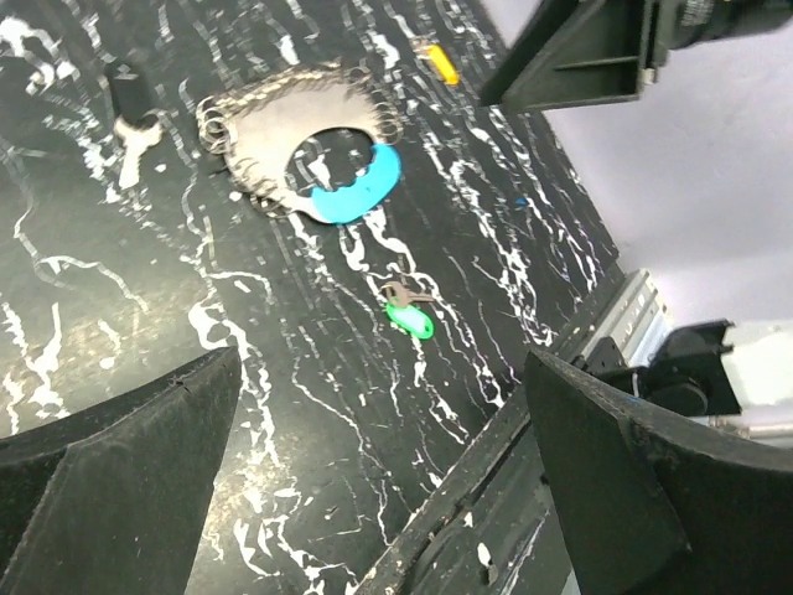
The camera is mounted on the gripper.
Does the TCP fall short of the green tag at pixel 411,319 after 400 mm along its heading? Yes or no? no
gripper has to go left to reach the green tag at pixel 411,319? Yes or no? no
